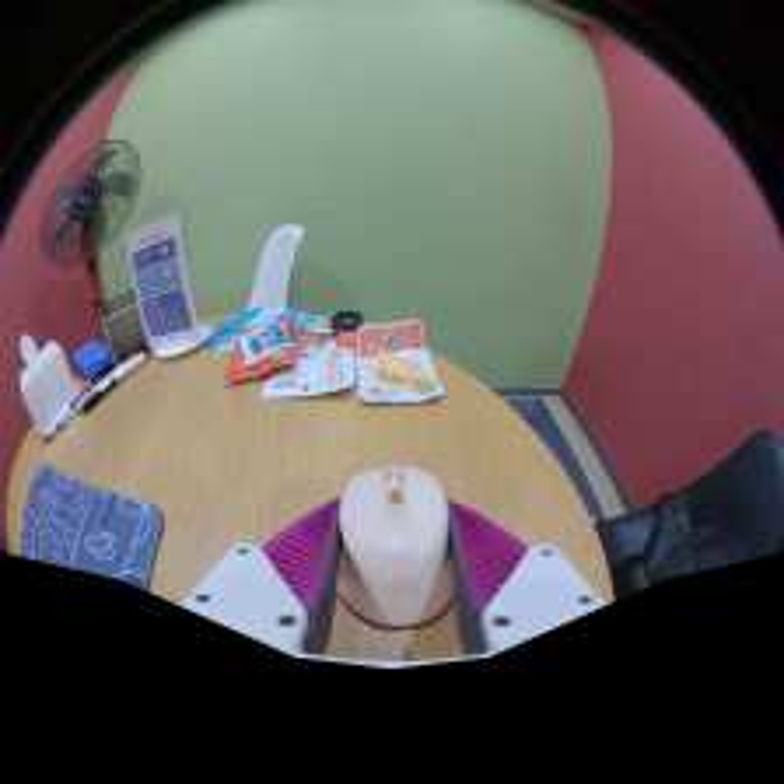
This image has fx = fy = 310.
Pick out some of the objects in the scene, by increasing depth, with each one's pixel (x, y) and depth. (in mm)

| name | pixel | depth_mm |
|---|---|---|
| orange snack packet | [267, 348] | 322 |
| white and orange food pouch | [323, 365] | 331 |
| purple and white sign stand | [169, 320] | 334 |
| white and orange food pouch | [393, 365] | 340 |
| white chair | [278, 253] | 748 |

